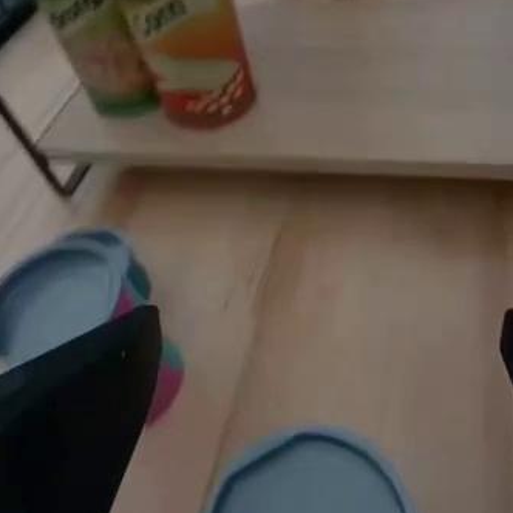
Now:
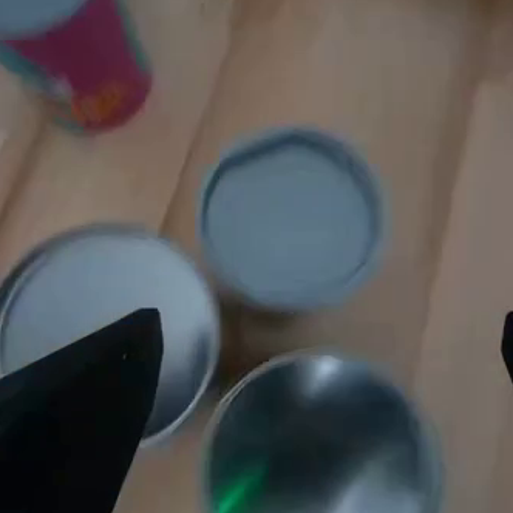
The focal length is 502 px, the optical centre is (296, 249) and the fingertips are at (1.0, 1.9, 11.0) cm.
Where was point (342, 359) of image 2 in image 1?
out of view
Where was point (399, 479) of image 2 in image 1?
out of view
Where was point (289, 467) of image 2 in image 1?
out of view
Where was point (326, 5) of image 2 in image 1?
[342, 279]
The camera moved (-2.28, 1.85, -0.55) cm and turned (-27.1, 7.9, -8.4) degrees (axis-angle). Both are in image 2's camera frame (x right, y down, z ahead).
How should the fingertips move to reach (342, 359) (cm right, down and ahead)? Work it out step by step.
In image 1: out of view, so can't triangulate
Estimated depth ≈ 14.7 cm
Right of the camera = (x - centre x) · depth / focal length = (342 - 296) · 14.7 / 502 = 1.3 cm
Down from the camera = (y - centre y) · depth / focal length = (359 - 249) · 14.7 / 502 = 3.2 cm
Offset = (right, down, depth) - fingertips = (1.3, 3.2, 14.7) - (1.0, 1.9, 11.0) = (0.3, 1.3, 3.7) cm
If I closed now, would that point be between the fingertips? no
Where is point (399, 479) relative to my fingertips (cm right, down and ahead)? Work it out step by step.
In image 1: out of view, so can't triangulate
Estimated depth ≈ 14.1 cm
Right of the camera = (x - centre x) · depth / focal length = (399 - 296) · 14.1 / 502 = 2.9 cm
Down from the camera = (y - centre y) · depth / focal length = (479 - 249) · 14.1 / 502 = 6.5 cm
Offset = (right, down, depth) - fingertips = (2.9, 6.5, 14.1) - (1.0, 1.9, 11.0) = (1.9, 4.6, 3.1) cm
If I closed now, would that point be between the fingertips? no
